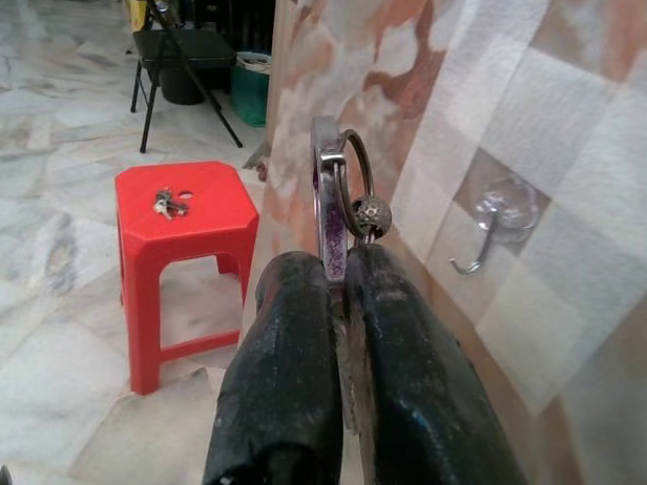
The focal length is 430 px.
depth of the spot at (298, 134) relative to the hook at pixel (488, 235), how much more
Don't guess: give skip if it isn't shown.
By about 15.6 centimeters.
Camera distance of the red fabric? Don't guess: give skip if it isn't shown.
skip
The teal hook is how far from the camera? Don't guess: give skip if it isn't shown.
skip
